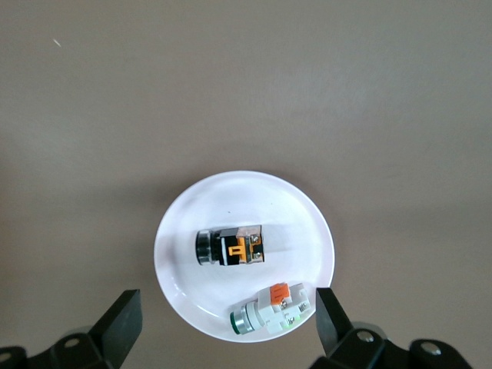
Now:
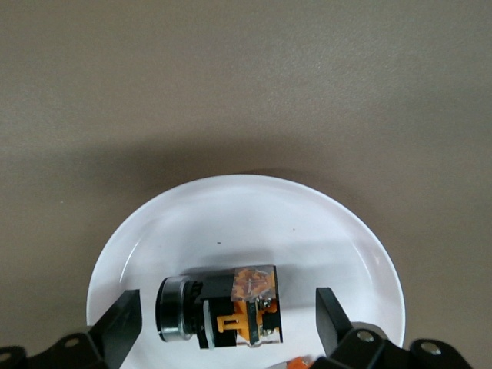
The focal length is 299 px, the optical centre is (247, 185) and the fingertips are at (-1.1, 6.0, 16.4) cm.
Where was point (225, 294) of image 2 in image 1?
[233, 234]
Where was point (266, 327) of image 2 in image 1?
[255, 253]
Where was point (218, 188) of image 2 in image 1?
[228, 180]
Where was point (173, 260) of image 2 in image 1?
[203, 222]
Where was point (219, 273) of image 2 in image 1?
[230, 228]
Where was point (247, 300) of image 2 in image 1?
[244, 237]
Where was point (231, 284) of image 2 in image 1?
[236, 231]
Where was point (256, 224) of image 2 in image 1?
[250, 201]
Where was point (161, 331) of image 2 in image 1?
[198, 258]
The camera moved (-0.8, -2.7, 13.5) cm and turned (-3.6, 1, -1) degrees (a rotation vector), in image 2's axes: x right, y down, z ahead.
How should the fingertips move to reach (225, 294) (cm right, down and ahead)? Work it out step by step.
Match in image 1: (233, 234)
Lens distortion: small
Without the rotation = (233, 234) rotated by (3.6, -1, 1) degrees = (227, 215)
Parallax in y = 215 - 294 = -79 px
Pixels from centre = 215 - 185 = 30 px
Depth = (focal length * move down - pixels from centre * move ahead) / parallax = (299 * (-2.7) - 30 * 13.5) / (-79) = (-807.3 - 405) / (-79) = -1212.3 / (-79) = 15.3 cm
Right of the camera = (x - centre x) * depth / focal length = (225 - 247) * 15.3 / 299 = -1.1 cm
Down from the camera = (y - centre y) * depth / focal length = (294 - 185) * 15.3 / 299 = 5.6 cm
From the fingertips = (right, down, depth) - fingertips = (-1.1, 5.6, 15.3) - (-1.1, 6.0, 16.4) = (0.0, -0.4, -1.1) cm
Between the fingers? yes
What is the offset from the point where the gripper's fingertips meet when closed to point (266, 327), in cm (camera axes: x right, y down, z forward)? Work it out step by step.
Match in image 1: (255, 253)
Lens distortion: small
Without the rotation = (255, 253) rotated by (3.6, -1, 1) degrees = (249, 234)
Parallax in y = 234 - 327 = -93 px
Pixels from centre = 234 - 185 = 49 px
Depth = (focal length * move down - pixels from centre * move ahead) / parallax = (299 * (-2.7) - 49 * 13.5) / (-93) = (-807.3 - 661.5) / (-93) = -1468.8 / (-93) = 15.8 cm
Right of the camera = (x - centre x) * depth / focal length = (266 - 247) * 15.8 / 299 = 1.0 cm
Down from the camera = (y - centre y) * depth / focal length = (327 - 185) * 15.8 / 299 = 7.5 cm
From the fingertips = (right, down, depth) - fingertips = (1.0, 7.5, 15.8) - (-1.1, 6.0, 16.4) = (2.1, 1.5, -0.6) cm
Between the fingers? maybe
